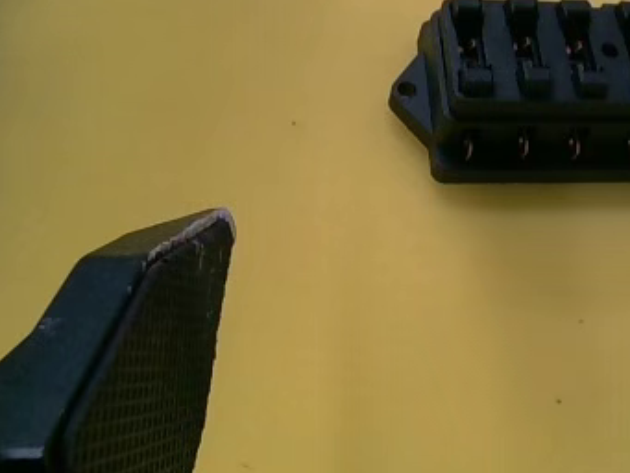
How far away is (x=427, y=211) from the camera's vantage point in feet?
0.639

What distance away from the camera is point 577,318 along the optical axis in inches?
7.09

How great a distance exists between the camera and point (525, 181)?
0.187 metres

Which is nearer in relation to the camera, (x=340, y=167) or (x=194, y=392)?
(x=194, y=392)

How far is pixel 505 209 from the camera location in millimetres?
193

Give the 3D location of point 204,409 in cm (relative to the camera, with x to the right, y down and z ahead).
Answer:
(-1.3, 2.1, 9.4)

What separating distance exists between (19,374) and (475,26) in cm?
14.7

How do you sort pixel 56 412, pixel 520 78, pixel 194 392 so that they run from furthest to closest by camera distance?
pixel 520 78 → pixel 194 392 → pixel 56 412

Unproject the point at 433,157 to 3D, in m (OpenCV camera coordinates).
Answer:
(0.031, -0.021, 0.187)

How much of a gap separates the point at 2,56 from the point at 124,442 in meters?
0.177

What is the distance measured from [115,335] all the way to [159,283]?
10 mm

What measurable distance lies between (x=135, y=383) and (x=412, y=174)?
138 mm

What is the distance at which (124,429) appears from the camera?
0.229 feet

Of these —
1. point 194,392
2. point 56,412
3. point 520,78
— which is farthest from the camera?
point 520,78

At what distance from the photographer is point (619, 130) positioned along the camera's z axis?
0.177 meters

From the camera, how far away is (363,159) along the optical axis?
20.2 centimetres

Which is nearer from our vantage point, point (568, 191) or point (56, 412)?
point (56, 412)

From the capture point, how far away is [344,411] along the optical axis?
17.0cm

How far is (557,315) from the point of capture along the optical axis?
18.1cm

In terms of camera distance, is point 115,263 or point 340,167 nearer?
point 115,263

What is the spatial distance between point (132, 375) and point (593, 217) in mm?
154

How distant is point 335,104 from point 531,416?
10.1 centimetres

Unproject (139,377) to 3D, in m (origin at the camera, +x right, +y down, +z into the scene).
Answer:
(-0.016, 0.013, 0.073)
